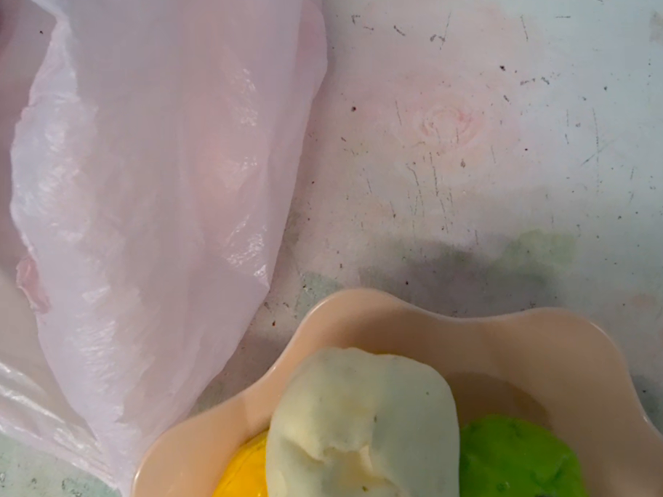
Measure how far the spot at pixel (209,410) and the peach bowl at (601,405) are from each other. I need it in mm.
Around 161 mm
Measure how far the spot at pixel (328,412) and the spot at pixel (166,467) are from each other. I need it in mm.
Around 84 mm
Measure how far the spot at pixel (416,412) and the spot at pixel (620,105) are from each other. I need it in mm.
Around 236 mm
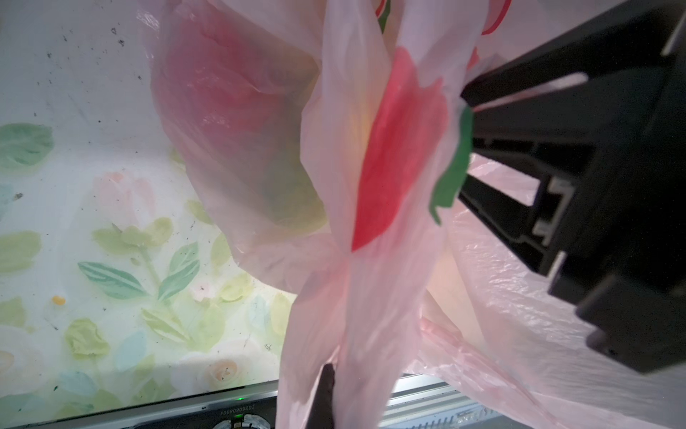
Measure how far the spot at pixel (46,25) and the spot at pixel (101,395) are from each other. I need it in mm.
Around 274 mm
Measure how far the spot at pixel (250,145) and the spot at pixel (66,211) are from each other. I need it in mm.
Around 142 mm
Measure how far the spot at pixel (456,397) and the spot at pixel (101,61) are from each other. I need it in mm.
Around 510 mm
